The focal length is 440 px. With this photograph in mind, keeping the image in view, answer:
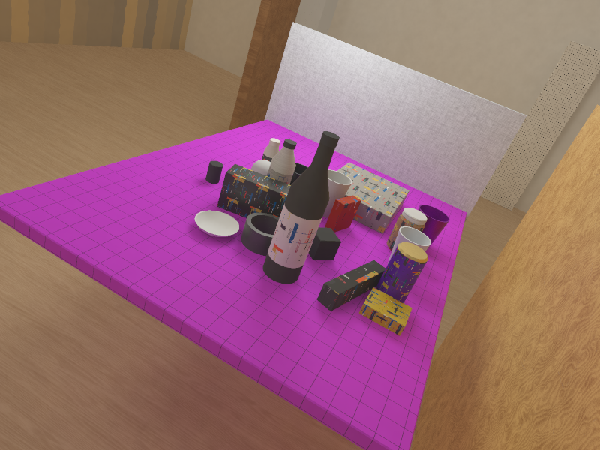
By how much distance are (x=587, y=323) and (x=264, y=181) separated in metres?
0.675

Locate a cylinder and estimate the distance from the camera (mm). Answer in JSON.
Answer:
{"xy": [214, 172], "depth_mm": 1115}

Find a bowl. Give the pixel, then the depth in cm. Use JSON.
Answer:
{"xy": [217, 223], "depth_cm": 96.9}

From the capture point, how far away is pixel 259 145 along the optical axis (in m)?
1.470

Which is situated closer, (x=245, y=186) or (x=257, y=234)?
(x=257, y=234)

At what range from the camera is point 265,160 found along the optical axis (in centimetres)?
119.7

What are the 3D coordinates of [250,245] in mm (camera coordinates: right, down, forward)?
(-103, 43, 924)

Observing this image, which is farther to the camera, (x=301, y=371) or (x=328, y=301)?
(x=328, y=301)

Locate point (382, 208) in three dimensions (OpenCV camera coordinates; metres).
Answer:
(0.223, -0.044, 1.201)

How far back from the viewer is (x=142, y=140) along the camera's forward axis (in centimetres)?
269.8

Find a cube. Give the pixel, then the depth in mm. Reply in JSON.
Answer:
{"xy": [325, 244], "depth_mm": 961}

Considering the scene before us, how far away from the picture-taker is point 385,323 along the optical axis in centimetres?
84.7

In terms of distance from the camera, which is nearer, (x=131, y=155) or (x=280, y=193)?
(x=280, y=193)

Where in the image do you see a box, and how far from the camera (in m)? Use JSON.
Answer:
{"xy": [252, 193], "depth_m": 1.006}

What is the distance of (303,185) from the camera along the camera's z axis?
78.1cm

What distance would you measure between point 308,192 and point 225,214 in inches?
10.94

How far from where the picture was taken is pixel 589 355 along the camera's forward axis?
0.649 meters

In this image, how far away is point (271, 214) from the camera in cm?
98.8

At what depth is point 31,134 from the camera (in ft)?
7.634

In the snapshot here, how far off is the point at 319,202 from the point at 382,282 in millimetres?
250

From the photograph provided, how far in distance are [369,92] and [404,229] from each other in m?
0.694
